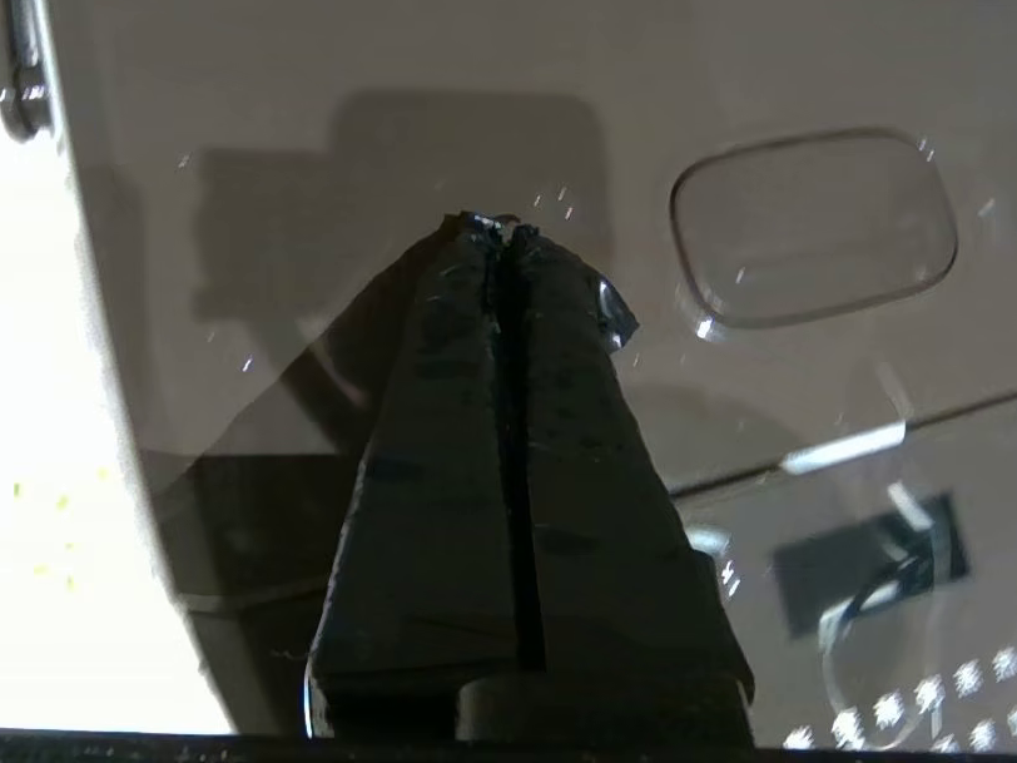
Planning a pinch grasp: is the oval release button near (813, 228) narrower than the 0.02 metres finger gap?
No
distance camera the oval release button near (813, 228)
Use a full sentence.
The image puts the oval release button near (813, 228) at a depth of 0.171 metres.
